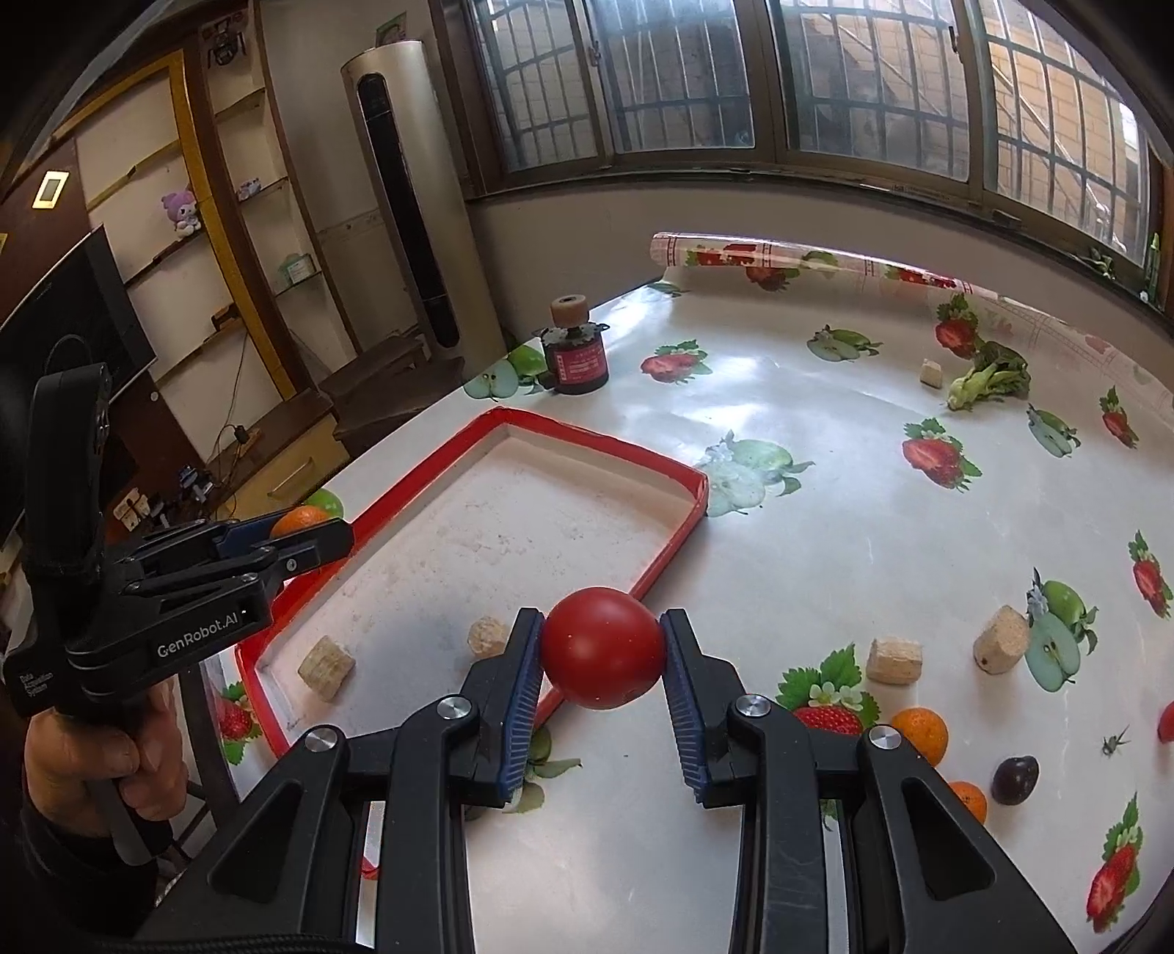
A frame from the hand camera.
In the image, the green vegetable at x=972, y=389 is, relative to the red tomato at x=601, y=641, on the right.
Against the green vegetable, in depth from the camera, the red tomato at x=601, y=641 is closer.
Looking at the image, the red tomato at x=601, y=641 is positioned relative to the green vegetable in this vertical direction: down.
